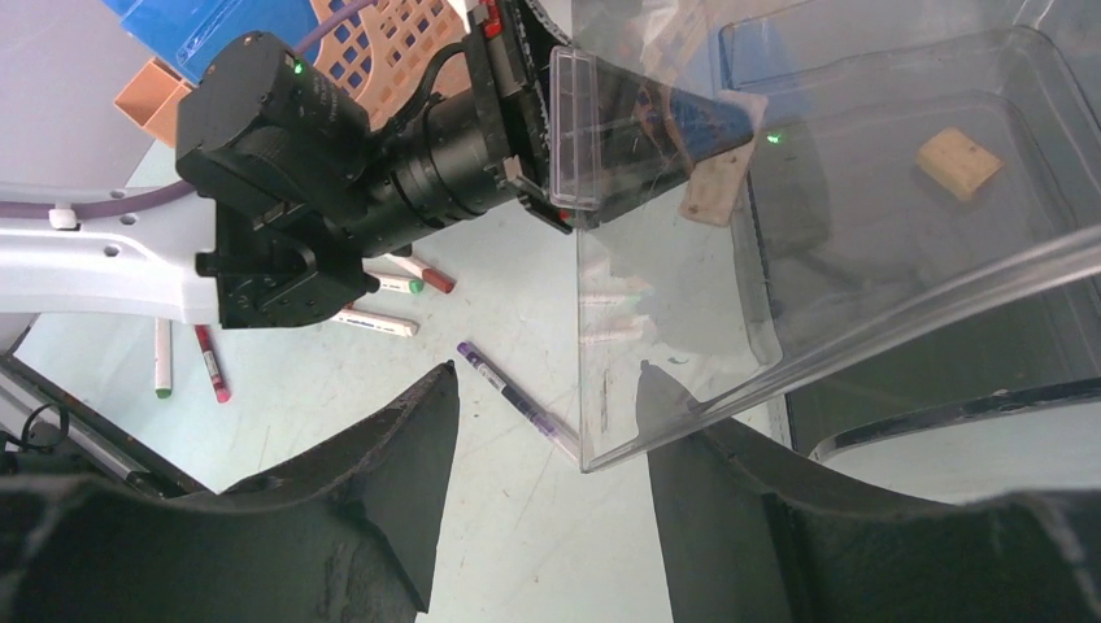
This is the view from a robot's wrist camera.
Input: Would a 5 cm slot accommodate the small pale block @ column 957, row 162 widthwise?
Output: yes
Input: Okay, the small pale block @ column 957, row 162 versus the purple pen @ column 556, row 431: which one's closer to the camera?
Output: It's the small pale block.
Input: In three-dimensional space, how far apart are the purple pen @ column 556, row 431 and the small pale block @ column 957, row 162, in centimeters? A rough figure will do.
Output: roughly 30 cm
